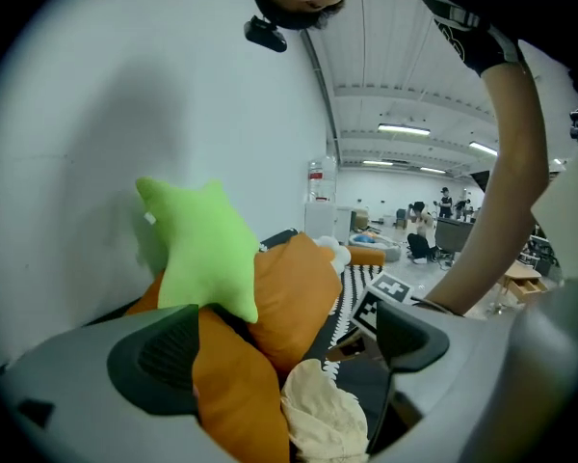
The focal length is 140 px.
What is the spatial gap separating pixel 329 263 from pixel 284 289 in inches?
14.11

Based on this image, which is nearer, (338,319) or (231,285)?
(231,285)

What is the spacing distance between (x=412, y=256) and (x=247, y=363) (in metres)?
3.043

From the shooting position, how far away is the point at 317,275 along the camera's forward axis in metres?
0.582

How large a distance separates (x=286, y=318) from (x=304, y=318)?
6.9 cm

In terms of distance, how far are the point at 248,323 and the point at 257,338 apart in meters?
0.048

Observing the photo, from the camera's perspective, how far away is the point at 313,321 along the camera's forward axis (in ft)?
1.375

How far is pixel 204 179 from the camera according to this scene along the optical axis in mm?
394

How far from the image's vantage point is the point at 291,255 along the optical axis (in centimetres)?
59.6

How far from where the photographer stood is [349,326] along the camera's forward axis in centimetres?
49.7

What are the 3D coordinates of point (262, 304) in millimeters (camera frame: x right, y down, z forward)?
(-73, 200, 368)

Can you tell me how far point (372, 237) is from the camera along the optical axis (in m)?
2.632

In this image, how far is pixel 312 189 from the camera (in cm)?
148.6

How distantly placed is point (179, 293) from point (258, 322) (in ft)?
0.724

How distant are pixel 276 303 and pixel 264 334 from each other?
92 millimetres

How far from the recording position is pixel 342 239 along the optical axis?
9.104ft

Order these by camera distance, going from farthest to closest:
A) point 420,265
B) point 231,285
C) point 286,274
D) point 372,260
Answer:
1. point 420,265
2. point 372,260
3. point 286,274
4. point 231,285

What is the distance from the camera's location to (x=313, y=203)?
4.784 ft

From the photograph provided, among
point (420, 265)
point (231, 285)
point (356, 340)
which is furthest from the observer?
point (420, 265)

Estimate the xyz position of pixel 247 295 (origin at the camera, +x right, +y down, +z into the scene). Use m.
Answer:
(-0.096, 0.147, 0.308)

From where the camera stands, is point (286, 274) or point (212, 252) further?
point (286, 274)

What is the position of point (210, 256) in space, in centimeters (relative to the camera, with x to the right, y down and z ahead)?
(-15.2, 4.7, 25.8)

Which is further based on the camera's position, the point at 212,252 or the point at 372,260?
the point at 372,260
